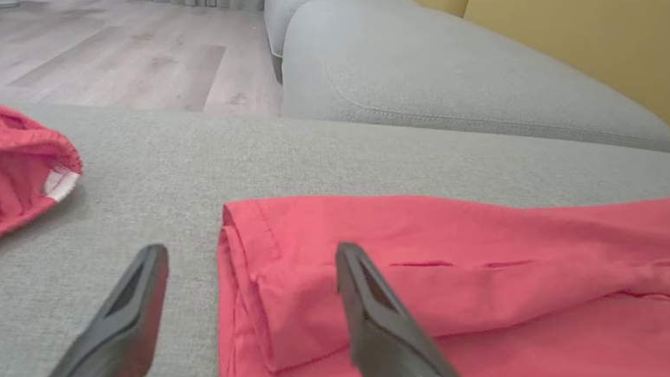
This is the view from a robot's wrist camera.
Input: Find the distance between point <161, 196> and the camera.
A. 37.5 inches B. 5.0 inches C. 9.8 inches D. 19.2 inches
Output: C.
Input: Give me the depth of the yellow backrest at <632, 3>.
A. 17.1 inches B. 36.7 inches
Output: B.
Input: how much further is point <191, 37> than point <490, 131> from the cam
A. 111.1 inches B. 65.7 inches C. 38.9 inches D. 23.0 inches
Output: B.
